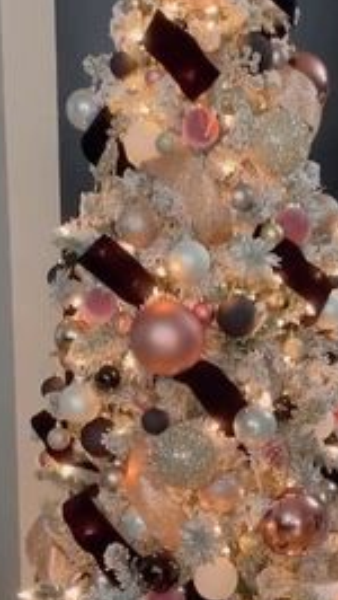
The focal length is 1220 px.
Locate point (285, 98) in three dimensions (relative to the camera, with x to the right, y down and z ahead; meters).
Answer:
(0.20, -0.35, 2.19)

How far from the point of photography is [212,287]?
6.80ft

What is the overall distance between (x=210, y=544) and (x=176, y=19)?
0.89m

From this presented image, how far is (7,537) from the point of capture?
2.87 meters

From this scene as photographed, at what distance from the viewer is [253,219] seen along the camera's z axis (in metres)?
2.10

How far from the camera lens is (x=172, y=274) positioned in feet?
6.74

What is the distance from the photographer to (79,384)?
2.13 m

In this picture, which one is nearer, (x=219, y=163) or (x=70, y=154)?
(x=219, y=163)

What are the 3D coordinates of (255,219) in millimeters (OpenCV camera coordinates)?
(147, -134, 2099)

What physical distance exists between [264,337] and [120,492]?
37cm

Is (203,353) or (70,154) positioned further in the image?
(70,154)

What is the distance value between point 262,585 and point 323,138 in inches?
81.9

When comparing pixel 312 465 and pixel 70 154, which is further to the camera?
pixel 70 154

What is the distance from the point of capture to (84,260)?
6.89 feet

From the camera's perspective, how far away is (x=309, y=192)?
2.22 m

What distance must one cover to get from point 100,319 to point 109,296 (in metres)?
0.04

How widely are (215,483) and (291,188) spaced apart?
1.79 ft

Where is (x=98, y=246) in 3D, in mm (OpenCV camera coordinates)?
(-118, -87, 2085)

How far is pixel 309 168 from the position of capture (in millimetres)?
2244

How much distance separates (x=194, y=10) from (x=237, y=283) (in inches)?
18.1

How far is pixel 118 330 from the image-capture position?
2123 mm
